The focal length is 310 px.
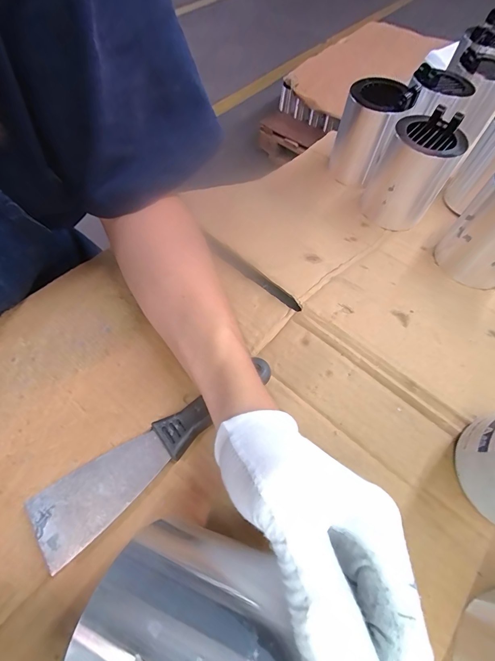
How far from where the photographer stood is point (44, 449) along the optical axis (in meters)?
0.233

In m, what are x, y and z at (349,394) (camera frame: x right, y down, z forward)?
(0.084, 0.053, 0.258)

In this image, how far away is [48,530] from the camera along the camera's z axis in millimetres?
200

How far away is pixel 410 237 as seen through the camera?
44.9 cm

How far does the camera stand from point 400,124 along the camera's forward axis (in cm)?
38.9

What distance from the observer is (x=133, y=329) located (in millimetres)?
284

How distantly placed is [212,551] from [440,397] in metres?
0.207

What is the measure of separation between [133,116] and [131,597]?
286mm

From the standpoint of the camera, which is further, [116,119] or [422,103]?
[422,103]

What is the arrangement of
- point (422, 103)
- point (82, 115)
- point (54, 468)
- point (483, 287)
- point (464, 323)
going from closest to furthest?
point (82, 115) < point (54, 468) < point (464, 323) < point (483, 287) < point (422, 103)

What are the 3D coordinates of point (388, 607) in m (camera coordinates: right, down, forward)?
(0.049, 0.095, 0.108)

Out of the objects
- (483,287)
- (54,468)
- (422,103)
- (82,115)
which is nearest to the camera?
(82,115)

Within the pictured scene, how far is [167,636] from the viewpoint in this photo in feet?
0.436

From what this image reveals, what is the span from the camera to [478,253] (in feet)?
1.219

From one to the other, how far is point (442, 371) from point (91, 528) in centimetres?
29.2

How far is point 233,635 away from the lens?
0.420 feet

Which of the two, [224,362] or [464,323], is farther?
[464,323]

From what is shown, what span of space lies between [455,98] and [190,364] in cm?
51.0

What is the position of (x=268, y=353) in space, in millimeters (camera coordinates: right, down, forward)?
(19, 20, 277)

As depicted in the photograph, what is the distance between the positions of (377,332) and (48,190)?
11.86 inches

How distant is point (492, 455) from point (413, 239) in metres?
0.340

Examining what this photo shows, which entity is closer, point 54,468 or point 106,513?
point 106,513

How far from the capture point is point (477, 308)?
14.43 inches
